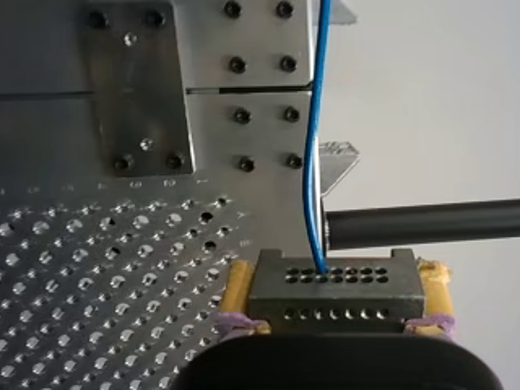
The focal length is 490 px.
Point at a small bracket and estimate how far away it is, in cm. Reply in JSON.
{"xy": [130, 31], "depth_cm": 27.5}
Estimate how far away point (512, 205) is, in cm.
37.6
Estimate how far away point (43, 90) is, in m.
0.283
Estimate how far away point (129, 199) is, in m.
0.307
